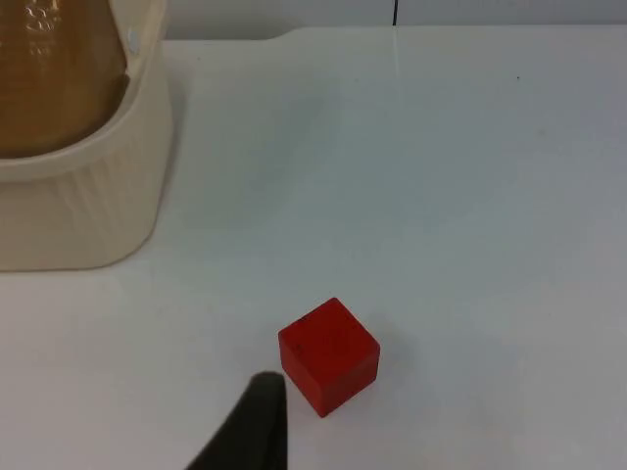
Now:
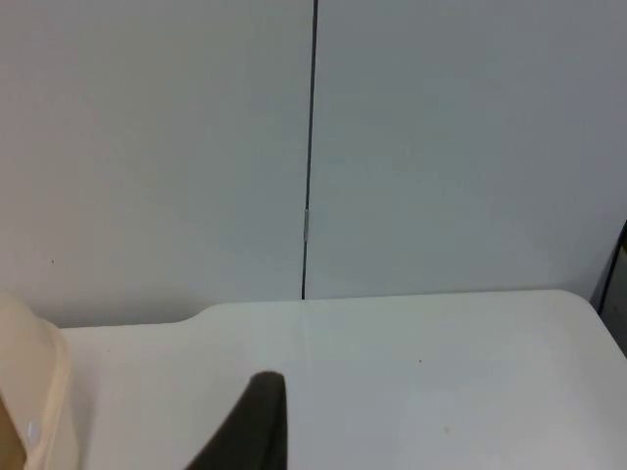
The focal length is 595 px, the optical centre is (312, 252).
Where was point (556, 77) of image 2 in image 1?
out of view
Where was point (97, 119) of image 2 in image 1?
out of view
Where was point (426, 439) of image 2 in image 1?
[519, 137]
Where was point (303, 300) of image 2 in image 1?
[394, 26]
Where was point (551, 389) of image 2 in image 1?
out of view
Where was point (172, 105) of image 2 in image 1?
out of view
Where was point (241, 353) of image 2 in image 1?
[328, 67]
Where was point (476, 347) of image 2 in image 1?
[581, 68]
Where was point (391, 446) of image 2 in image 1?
[481, 141]
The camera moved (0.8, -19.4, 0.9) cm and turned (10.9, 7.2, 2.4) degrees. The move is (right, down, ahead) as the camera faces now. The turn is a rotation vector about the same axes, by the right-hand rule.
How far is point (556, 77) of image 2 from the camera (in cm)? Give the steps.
Same point in image 1: out of view, so can't triangulate
Depth ≈ 58.9 cm
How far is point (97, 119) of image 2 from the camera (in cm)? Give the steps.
Same point in image 1: out of view, so can't triangulate
Depth ≈ 57.3 cm
